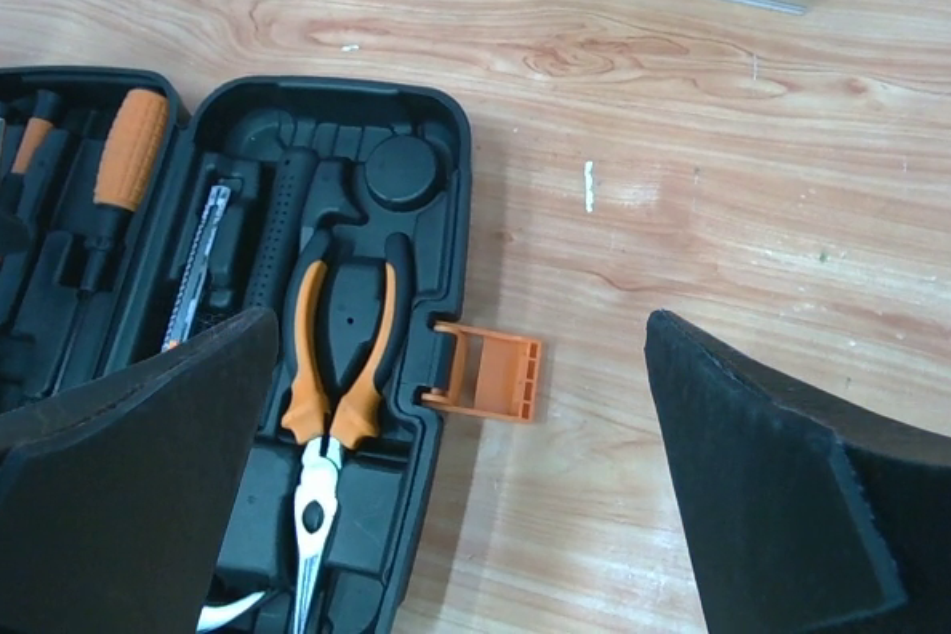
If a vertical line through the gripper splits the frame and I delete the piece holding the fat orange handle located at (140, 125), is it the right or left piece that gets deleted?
Left.

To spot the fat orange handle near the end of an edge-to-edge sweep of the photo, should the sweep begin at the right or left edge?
Right.

